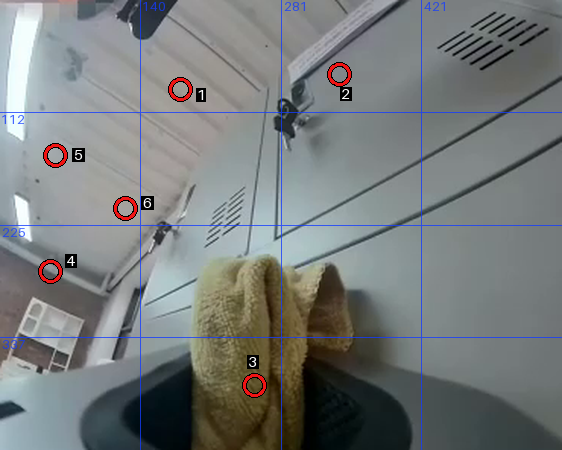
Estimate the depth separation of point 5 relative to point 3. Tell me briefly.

Along the viewing axis, point 5 lies beyond point 3 by 1.57m.

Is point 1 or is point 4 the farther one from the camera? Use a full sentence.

In this photo, of point 1 and point 4, the more distant one is point 4.

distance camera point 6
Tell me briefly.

The range from the camera to point 6 is 2.24m.

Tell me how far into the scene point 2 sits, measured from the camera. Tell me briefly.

From the lens, point 2 is about 0.24m away.

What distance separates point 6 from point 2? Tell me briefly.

Between point 6 and point 2, the distance is 2.70m.

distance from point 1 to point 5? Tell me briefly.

The distance from point 1 to point 5 is 1.59m.

